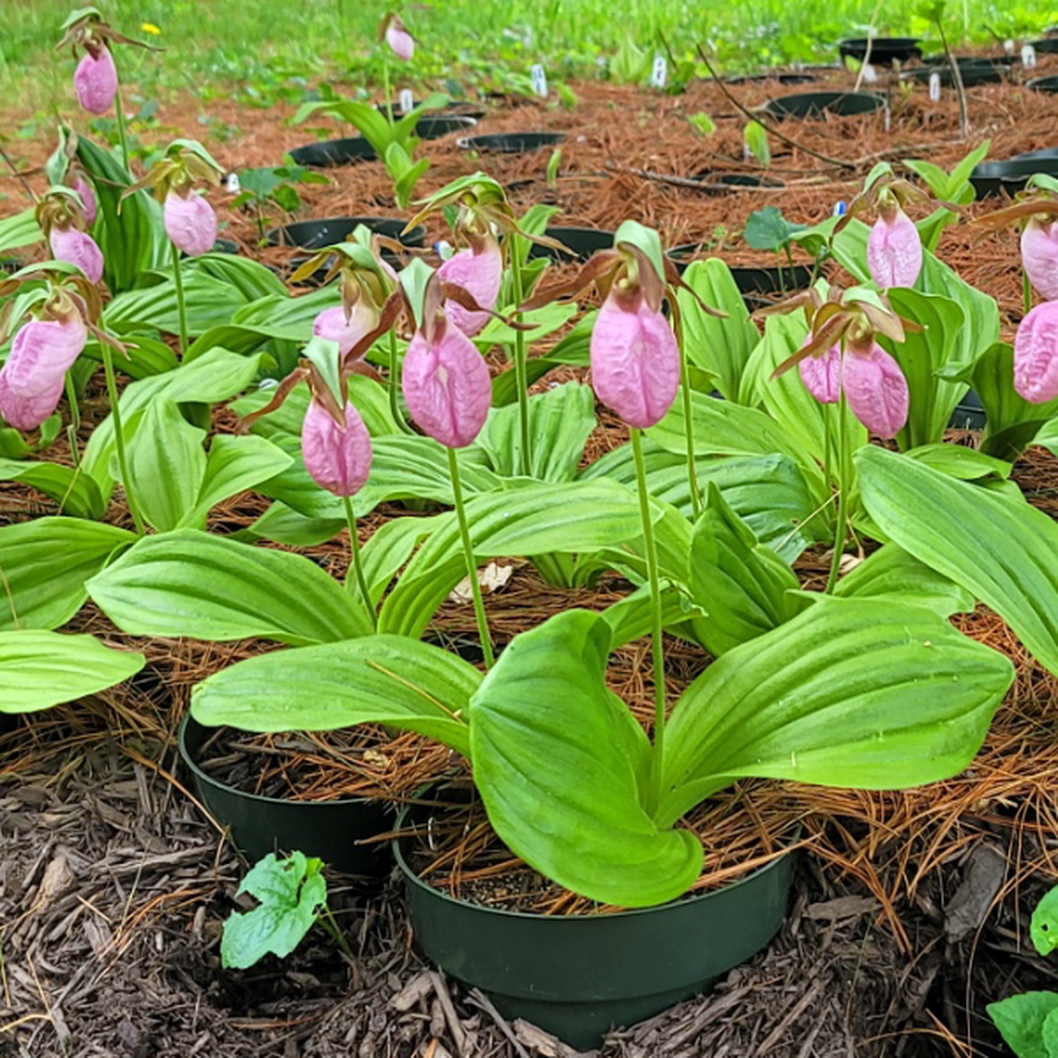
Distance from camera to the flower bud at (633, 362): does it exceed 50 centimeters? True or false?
true
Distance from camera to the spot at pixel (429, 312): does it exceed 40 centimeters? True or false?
true
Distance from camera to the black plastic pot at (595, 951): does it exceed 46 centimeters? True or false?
true
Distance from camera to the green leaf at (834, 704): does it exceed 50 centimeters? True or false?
true
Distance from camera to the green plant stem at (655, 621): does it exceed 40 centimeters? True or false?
true
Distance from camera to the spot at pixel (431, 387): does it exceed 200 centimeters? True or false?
false
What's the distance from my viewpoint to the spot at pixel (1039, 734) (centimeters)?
approx. 106.6 centimeters
